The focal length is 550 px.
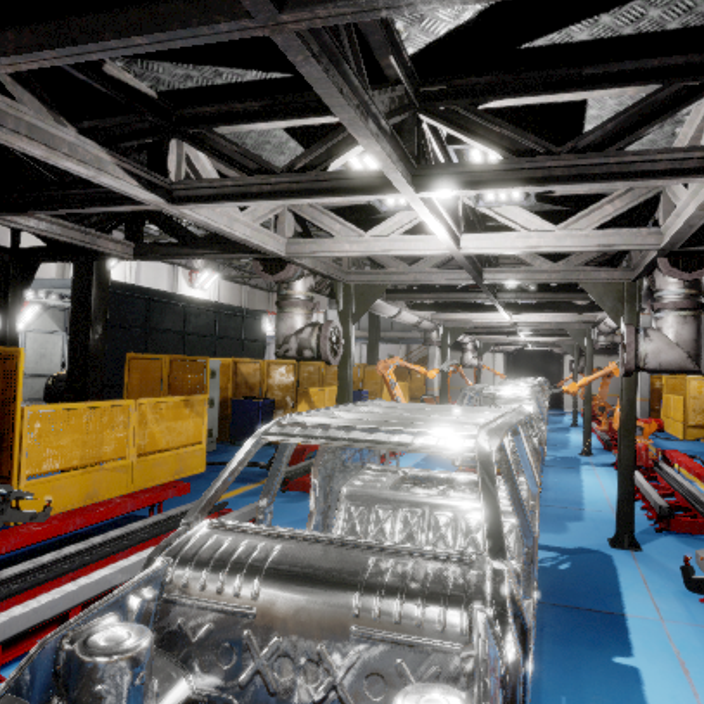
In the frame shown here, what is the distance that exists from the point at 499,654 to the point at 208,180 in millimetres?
3787

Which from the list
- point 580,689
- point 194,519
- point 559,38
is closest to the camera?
point 194,519

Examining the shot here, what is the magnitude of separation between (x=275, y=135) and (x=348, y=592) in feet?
13.1

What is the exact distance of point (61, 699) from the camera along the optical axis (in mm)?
2213

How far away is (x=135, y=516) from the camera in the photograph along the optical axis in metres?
7.86

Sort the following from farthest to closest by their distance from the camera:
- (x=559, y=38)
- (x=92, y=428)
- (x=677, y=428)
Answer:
(x=677, y=428)
(x=92, y=428)
(x=559, y=38)

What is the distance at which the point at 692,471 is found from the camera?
917 cm

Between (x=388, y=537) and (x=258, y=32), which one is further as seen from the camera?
(x=388, y=537)

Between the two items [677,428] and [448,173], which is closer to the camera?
[448,173]

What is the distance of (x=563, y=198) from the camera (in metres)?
6.21

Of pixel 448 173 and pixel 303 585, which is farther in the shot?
pixel 448 173

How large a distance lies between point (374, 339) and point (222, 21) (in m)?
22.5

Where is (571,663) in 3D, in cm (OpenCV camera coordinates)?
(167, 235, 408)

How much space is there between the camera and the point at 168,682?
2.43m

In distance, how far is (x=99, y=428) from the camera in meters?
8.63

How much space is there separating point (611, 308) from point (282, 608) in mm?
6116

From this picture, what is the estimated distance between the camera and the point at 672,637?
448 centimetres

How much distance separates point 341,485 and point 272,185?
2.71 m

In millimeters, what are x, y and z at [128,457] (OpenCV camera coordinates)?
(-3549, 1692, 9192)

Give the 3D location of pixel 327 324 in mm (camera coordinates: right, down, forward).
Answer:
(-288, -358, 7148)

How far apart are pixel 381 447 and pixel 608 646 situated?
2956mm

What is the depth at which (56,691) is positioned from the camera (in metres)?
2.21

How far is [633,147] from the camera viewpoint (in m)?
4.73
